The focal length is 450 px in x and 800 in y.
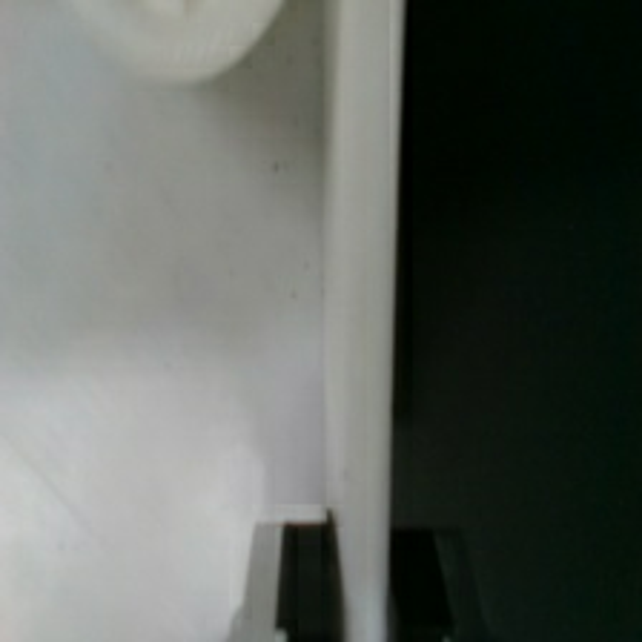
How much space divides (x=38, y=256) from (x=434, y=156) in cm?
8.5

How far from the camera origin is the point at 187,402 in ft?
0.342

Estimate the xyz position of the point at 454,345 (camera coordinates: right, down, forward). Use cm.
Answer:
(3.1, 0.4, 11.0)

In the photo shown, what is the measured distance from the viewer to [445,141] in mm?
101

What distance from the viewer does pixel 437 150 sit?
0.101 m

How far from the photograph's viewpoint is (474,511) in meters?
0.120

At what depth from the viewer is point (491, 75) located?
9.9 centimetres

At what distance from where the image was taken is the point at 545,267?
11.0 cm

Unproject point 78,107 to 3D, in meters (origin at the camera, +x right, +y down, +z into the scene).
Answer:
(-0.049, -0.023, 0.090)

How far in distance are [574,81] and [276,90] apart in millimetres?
66

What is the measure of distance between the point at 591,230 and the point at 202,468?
0.324 ft

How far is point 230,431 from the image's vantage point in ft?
0.350

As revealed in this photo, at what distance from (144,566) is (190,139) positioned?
2.35 inches

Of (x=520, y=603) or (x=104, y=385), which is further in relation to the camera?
(x=520, y=603)

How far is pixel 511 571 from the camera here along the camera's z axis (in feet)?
0.412

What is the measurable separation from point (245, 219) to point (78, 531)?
0.058m

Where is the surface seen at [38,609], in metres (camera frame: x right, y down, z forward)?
(-0.069, 0.040, 0.110)

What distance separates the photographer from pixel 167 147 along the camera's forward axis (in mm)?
93

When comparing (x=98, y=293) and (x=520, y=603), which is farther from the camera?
(x=520, y=603)

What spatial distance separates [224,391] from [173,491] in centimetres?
1.9

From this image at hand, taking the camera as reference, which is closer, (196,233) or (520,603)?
(196,233)
